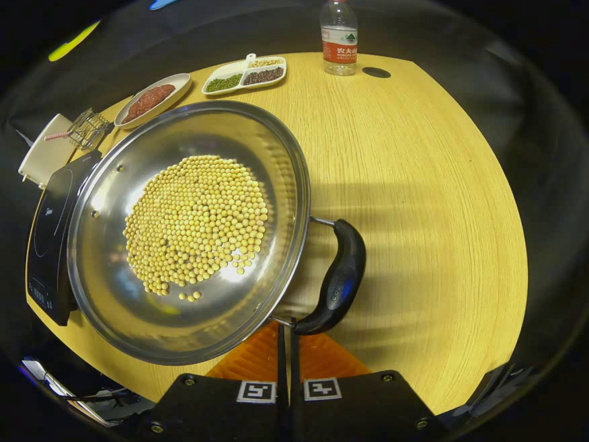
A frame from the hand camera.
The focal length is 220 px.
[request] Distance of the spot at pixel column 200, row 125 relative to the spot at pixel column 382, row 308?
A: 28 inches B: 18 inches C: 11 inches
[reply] C
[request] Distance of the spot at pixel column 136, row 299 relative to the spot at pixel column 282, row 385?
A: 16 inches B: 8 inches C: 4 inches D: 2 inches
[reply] B
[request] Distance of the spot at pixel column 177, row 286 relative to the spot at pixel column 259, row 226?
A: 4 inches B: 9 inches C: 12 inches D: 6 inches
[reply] A
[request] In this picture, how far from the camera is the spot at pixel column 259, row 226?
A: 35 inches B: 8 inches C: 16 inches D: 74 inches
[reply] B
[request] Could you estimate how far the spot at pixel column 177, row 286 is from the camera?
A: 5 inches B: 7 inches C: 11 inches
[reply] B
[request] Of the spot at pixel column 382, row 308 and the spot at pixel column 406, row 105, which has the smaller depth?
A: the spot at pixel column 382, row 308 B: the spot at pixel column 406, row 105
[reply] A
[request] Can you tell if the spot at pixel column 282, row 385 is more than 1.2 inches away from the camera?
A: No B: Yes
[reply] B
